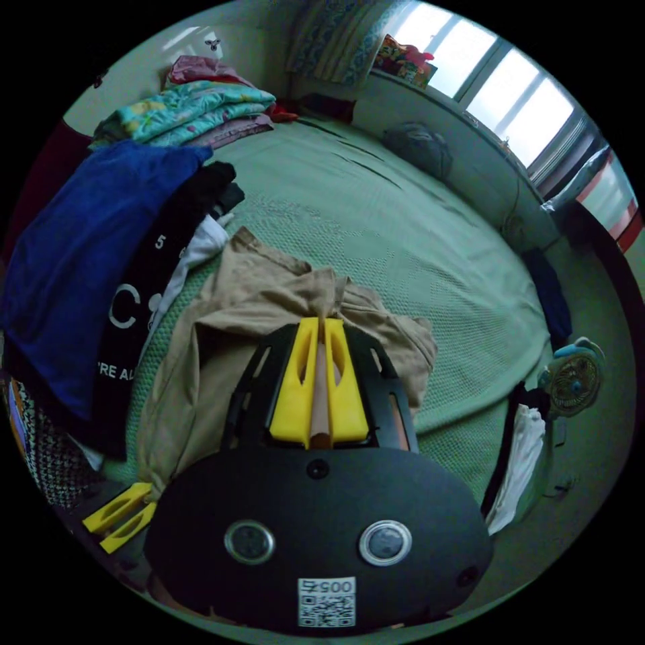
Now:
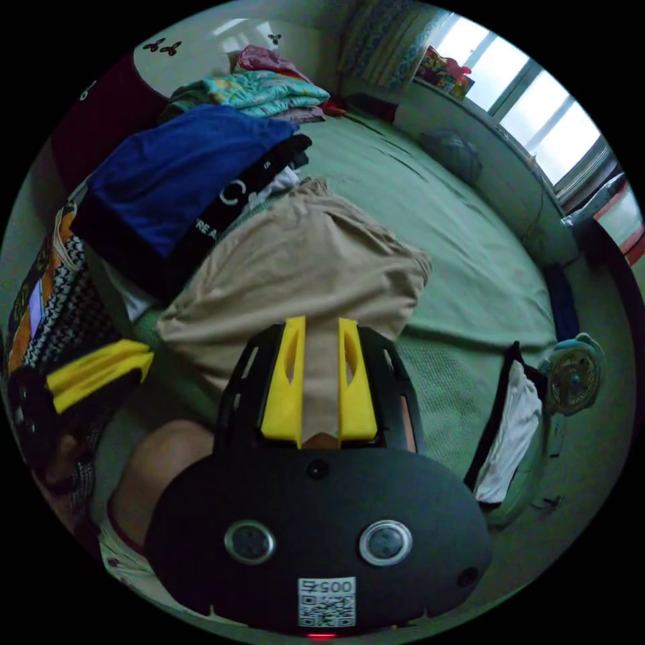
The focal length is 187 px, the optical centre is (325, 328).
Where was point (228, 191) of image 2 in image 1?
[117, 308]
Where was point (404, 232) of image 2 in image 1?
[390, 284]
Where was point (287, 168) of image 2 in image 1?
[208, 222]
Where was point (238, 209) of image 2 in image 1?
[143, 327]
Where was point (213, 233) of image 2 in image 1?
[124, 374]
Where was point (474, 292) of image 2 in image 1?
[475, 335]
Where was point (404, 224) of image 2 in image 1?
[388, 269]
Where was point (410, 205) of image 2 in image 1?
[389, 234]
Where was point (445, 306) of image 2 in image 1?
[449, 379]
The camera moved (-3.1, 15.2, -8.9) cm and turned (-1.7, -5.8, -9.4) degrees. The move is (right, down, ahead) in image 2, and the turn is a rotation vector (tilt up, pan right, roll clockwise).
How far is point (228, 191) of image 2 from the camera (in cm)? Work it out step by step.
Same point in image 1: (117, 308)
Lens distortion: too large to triangulate
Estimated depth: about 21.5 cm
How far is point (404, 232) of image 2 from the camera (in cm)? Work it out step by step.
Same point in image 1: (390, 284)
Lens distortion: too large to triangulate
Estimated depth: about 36.3 cm
